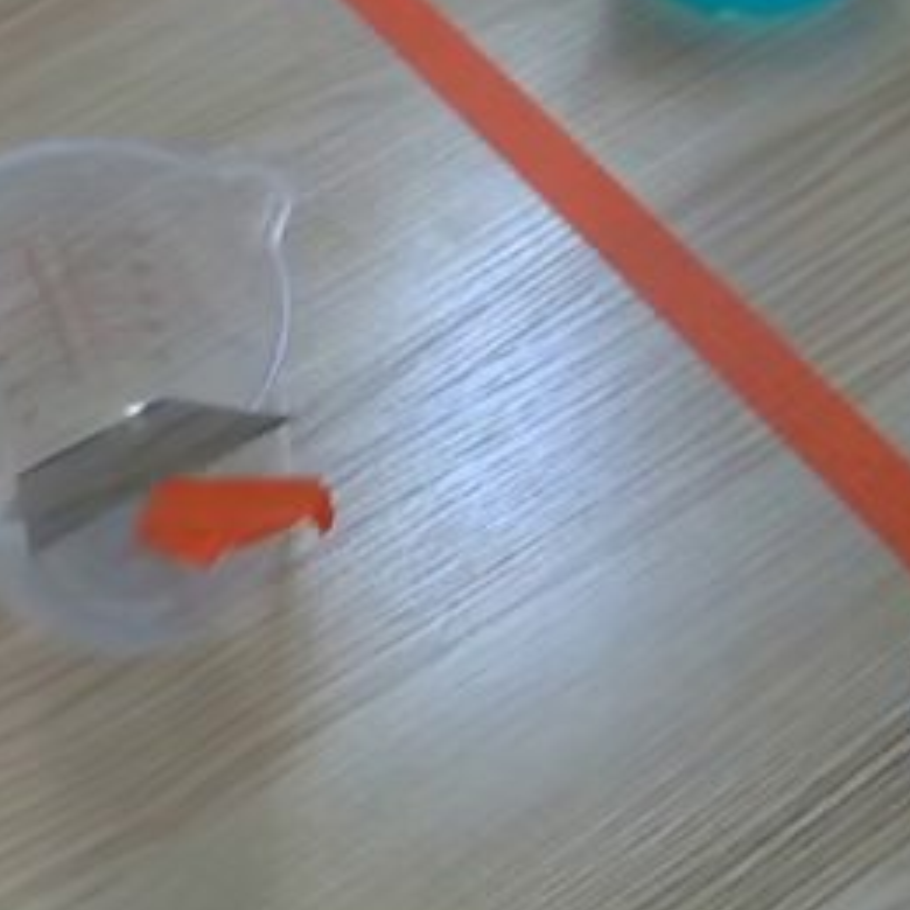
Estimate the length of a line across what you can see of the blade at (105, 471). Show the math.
True span ≈ 6.0 cm
Edge pixels: (17, 516), (230, 409)
Span in the image = √((230 − 17)² + (516 − 409)²) = 238 px
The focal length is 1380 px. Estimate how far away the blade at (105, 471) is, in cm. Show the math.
Depth = focal length × true span ÷ span in the image = 1380 × 6.0 ÷ 238 = 34.8 cm
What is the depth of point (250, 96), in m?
0.405
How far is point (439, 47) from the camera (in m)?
0.405
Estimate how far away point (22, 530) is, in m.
0.345
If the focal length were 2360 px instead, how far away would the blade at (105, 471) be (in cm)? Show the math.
Depth = focal length × true span ÷ span in the image = 2360 × 6.0 ÷ 238 = 59.5 cm
